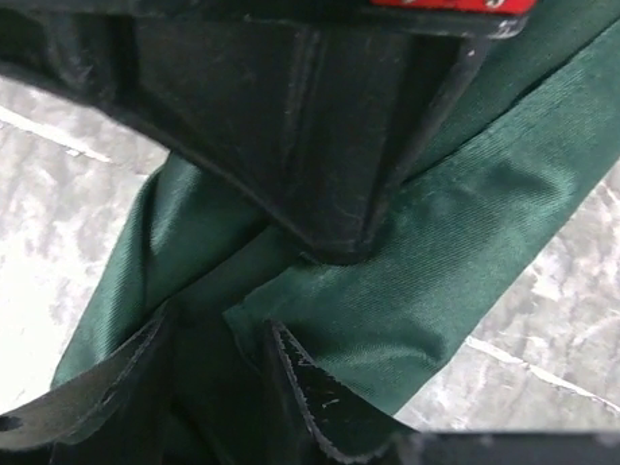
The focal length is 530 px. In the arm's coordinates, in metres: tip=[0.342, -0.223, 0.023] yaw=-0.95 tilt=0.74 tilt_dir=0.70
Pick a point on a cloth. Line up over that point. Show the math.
Cloth: pixel (565, 95)
Going straight down, the gripper lands at: (220, 324)
Error right in the image ≈ 0.090 m
Error up in the image ≈ 0.064 m
Image right, in the arm's axes = (cos(yaw), sin(yaw)) = (cos(-0.95), sin(-0.95)) = (0.582, -0.813)
Image up, in the arm's axes = (-sin(yaw), cos(yaw)) = (0.813, 0.582)
Move = error right × image right + error up × image up = 0.090 × (0.582, -0.813) + 0.064 × (0.813, 0.582) = (0.104, -0.036) m
Goal = tip + move = (0.342, -0.223) + (0.104, -0.036) = (0.446, -0.259) m
Distance to move = √(0.104² + (-0.036)²) = 0.110 m
Lined up to begin with (within 0.02 m)? 0.110 ≥ 0.02, so no
